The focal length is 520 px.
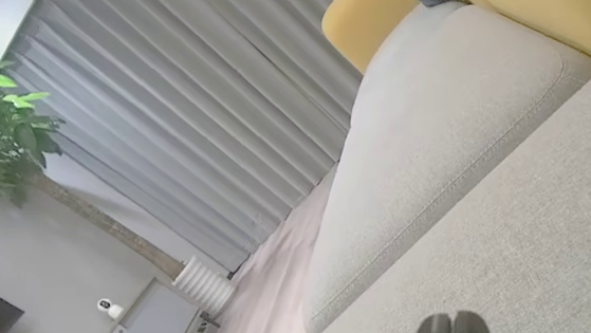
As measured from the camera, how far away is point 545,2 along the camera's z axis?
2.236 ft

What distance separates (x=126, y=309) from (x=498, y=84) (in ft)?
9.214

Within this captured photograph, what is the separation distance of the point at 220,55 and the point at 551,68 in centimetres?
352.5

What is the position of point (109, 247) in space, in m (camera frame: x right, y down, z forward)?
(-1.196, 0.559, 3.848)

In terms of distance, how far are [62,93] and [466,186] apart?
4.045 m

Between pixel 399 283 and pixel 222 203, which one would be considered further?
pixel 222 203

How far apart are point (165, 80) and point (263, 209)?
108.6cm

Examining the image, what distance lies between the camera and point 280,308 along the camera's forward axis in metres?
2.456

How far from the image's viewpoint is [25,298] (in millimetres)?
3197

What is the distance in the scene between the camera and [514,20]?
3.463ft

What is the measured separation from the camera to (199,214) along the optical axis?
442.2cm

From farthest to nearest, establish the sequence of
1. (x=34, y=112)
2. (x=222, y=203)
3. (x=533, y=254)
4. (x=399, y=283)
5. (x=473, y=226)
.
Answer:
1. (x=222, y=203)
2. (x=34, y=112)
3. (x=399, y=283)
4. (x=473, y=226)
5. (x=533, y=254)

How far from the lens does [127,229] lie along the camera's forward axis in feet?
12.560

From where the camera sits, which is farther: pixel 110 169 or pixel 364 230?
pixel 110 169

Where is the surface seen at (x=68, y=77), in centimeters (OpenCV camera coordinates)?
(-146.4, -54.6, 422.1)

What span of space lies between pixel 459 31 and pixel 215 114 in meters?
3.064

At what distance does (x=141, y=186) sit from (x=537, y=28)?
3910 mm

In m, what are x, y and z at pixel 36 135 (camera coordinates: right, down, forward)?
(-1.463, -0.138, 3.645)

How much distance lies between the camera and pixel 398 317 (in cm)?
37.6

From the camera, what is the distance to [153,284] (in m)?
3.344

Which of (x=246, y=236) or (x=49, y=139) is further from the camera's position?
(x=246, y=236)

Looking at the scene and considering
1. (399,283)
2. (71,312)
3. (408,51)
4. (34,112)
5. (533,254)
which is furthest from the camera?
(34,112)

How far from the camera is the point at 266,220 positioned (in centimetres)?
433.9
